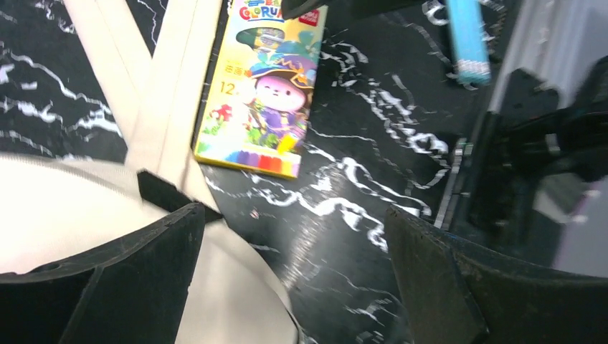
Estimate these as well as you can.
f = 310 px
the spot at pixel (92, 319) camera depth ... 6.9 centimetres.
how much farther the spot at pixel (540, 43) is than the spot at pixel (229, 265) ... 18.8 centimetres.
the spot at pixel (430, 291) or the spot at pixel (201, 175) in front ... The spot at pixel (430, 291).
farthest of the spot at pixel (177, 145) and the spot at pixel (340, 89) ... The spot at pixel (340, 89).
